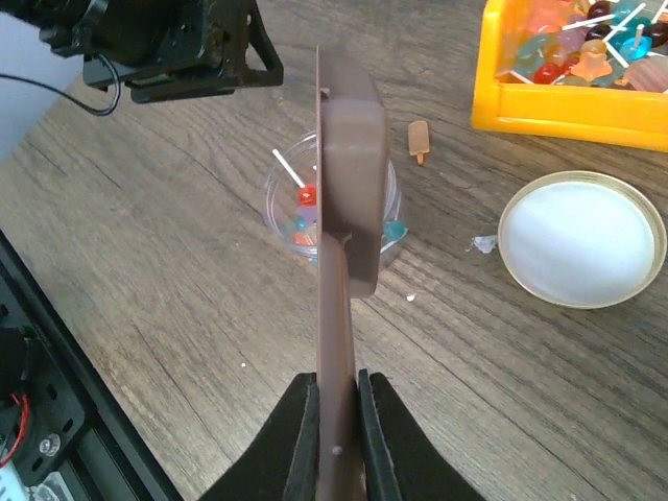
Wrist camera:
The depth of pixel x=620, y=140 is 23cm.
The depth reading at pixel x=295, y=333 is 28cm.
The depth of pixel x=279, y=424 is 7cm.
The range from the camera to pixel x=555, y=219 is 25cm.
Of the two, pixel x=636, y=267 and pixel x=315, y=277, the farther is pixel x=315, y=277.
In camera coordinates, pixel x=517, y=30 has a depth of 27cm.
